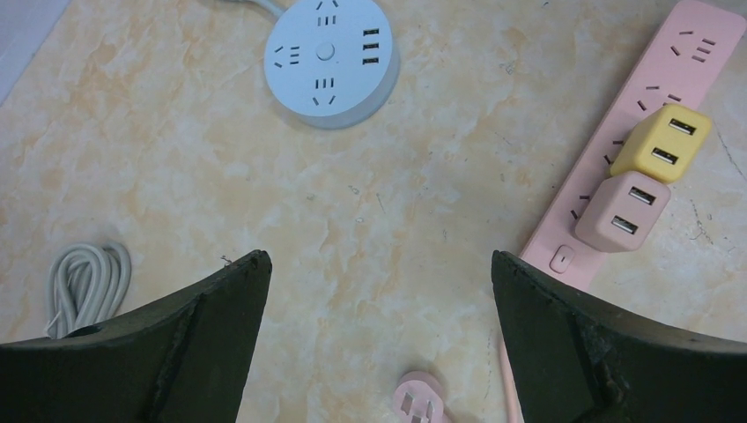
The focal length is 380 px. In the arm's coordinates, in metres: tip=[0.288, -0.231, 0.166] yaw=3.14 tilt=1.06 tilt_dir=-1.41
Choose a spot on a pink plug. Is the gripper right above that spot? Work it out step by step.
Pink plug: pixel (418, 403)
Spot straight below the gripper: (432, 268)
Offset right in the image ≈ -0.011 m
Offset up in the image ≈ -0.096 m
Image right, in the arm's axes = (cos(yaw), sin(yaw)) = (cos(3.14), sin(3.14)) = (-1.000, 0.002)
Image up, in the arm's axes = (-sin(yaw), cos(yaw)) = (-0.002, -1.000)
Move = offset right × image right + offset up × image up = -0.011 × (-1.000, 0.002) + (-0.096) × (-0.002, -1.000) = (0.011, 0.096) m
Goal = tip + move = (0.288, -0.231) + (0.011, 0.096) = (0.299, -0.135) m
Length of the move = √(0.011² + 0.096²) = 0.097 m
Lined up (within 0.02 m)? 0.097 ≥ 0.02, so no
